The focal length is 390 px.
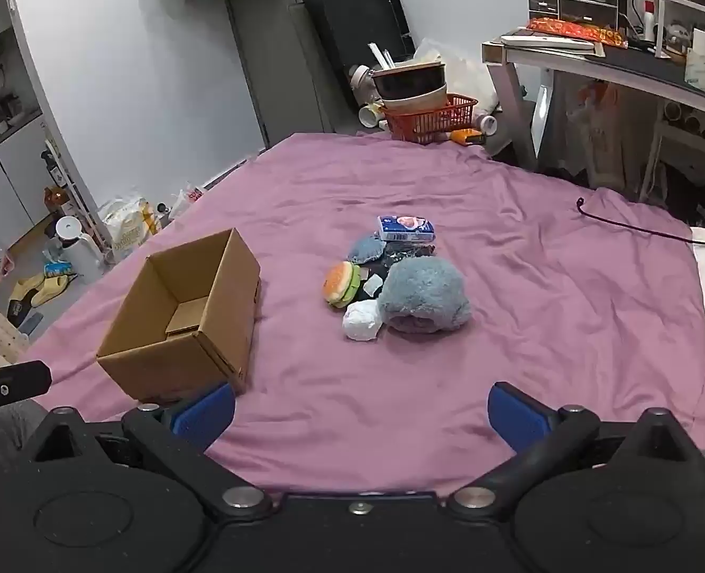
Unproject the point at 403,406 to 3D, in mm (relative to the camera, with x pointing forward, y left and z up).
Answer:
(367, -49, -116)

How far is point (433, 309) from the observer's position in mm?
384

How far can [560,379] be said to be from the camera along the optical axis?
1.128 ft

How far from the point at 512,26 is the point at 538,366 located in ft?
3.173

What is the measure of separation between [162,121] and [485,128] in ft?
4.335

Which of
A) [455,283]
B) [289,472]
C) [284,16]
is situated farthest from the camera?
[284,16]

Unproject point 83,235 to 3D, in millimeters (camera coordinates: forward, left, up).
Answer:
(1361, 1124, 212)

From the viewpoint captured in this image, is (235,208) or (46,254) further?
(46,254)

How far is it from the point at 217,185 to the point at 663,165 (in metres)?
1.121

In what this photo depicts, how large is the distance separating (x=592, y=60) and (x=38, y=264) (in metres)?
2.547

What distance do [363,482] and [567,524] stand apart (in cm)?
30.7

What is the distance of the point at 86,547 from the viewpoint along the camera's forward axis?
0.119 ft

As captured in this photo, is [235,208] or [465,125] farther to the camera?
[465,125]

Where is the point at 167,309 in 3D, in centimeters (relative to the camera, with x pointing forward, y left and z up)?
(53.5, 27.1, -3.3)

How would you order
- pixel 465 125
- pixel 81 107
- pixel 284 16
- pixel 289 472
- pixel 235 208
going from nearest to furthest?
pixel 289 472
pixel 235 208
pixel 465 125
pixel 81 107
pixel 284 16

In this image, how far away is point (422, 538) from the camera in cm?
4.7

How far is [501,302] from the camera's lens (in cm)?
44.0

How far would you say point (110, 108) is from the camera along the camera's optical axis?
4.033ft

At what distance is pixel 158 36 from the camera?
4.081 ft

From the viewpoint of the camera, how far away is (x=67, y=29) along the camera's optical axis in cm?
93.5

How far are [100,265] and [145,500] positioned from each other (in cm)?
177.9

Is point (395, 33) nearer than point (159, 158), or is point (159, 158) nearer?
point (395, 33)

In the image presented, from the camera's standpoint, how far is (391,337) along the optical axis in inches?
16.92
